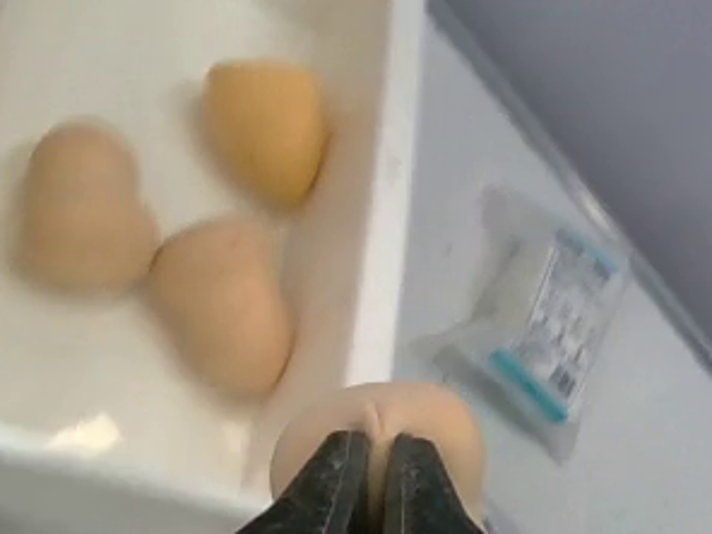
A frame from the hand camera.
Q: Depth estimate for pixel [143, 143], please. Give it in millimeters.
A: 343mm
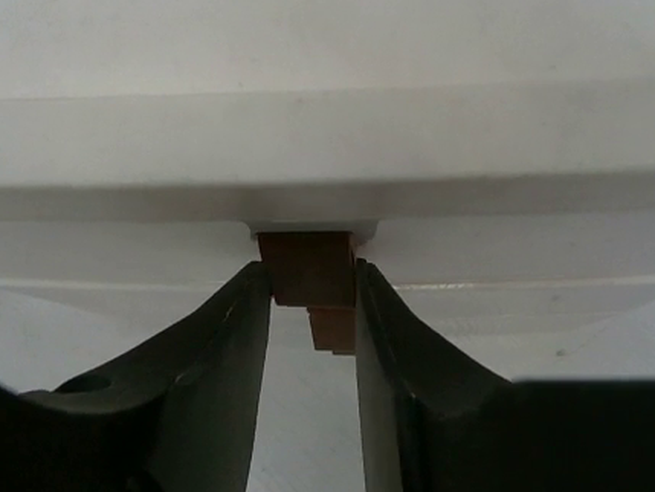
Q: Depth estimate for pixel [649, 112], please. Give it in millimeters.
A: 88mm
